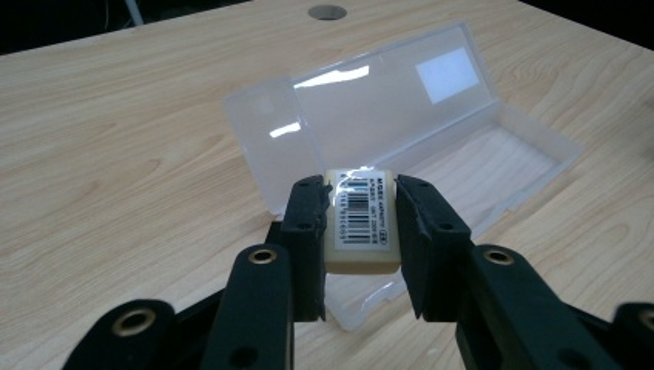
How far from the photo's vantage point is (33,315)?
173 mm

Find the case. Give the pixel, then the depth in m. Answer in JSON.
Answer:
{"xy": [463, 147], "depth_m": 0.264}

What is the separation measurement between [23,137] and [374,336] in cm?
30.2

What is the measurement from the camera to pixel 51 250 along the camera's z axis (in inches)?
7.79

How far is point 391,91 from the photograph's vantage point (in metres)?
0.234

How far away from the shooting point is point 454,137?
0.265m

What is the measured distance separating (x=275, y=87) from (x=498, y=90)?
0.768 feet

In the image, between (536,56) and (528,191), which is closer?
(528,191)

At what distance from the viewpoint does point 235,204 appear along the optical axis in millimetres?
223

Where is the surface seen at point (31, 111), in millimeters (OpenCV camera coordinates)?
(-253, -63, 285)

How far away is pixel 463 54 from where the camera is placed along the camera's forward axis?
0.267 m

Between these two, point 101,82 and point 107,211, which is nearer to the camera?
point 107,211

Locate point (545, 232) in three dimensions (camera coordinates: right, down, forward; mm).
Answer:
(139, 30, 212)

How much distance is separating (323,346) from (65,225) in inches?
6.99

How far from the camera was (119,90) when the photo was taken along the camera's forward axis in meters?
0.307

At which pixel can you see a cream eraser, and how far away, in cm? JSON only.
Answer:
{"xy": [363, 219], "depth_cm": 9.9}

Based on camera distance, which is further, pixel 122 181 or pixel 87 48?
pixel 87 48

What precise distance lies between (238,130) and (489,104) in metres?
0.207

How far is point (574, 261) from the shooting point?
0.653ft
